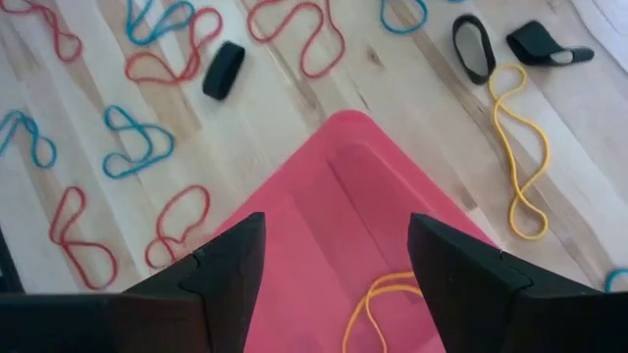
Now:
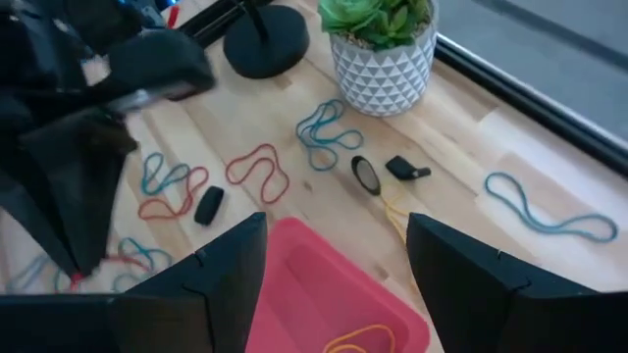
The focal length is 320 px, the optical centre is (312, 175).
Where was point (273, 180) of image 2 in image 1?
[320, 42]
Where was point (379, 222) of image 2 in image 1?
[477, 126]
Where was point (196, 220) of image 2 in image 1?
[206, 91]
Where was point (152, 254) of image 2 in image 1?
[148, 131]
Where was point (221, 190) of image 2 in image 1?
[240, 50]
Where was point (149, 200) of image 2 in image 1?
[139, 53]
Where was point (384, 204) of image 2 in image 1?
[491, 100]
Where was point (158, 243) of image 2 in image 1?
[155, 117]
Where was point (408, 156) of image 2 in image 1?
[550, 23]
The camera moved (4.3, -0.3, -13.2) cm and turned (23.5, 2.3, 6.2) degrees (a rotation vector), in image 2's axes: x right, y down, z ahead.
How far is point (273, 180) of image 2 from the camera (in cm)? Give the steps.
In image 1: (320, 42)
Lens distortion: small
Without the rotation = (320, 42) rotated by (-23.5, -2.3, -6.2) degrees = (300, 181)
Disparity in x = 300 - 273 = 27 px
Pixels from centre = 300 - 312 = -12 px
Depth = (focal length * move right - pixels from centre * move ahead) / disparity = (320 * 4.3 - (-12) * (-13.2)) / 27 = (1376 - 158.4) / 27 = 1217.6 / 27 = 45.1 cm
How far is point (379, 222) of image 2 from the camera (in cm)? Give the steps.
In image 1: (477, 126)
Lens distortion: small
Without the rotation = (477, 126) rotated by (-23.5, -2.3, -6.2) degrees = (464, 242)
Disparity in x = 464 - 379 = 85 px
Pixels from centre = 464 - 312 = 152 px
Depth = (focal length * move right - pixels from centre * move ahead) / disparity = (320 * 4.3 - 152 * (-13.2)) / 85 = (1376 - (-2006.4)) / 85 = 3382.4 / 85 = 39.8 cm
